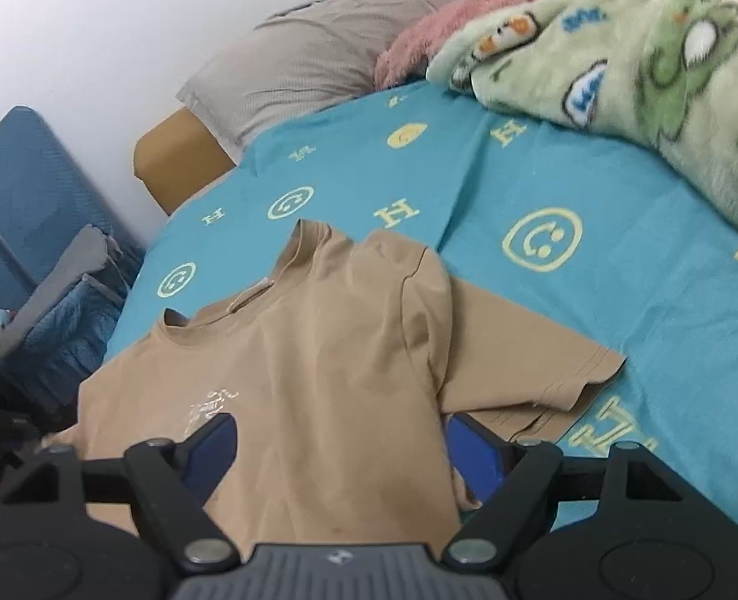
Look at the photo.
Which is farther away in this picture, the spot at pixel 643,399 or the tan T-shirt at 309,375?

Probably the tan T-shirt at 309,375.

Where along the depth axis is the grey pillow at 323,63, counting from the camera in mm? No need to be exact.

Around 851 mm.

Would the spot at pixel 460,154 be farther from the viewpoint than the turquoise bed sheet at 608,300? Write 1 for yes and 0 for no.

1

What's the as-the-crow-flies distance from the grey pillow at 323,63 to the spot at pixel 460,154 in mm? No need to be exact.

About 510 mm, straight-line.

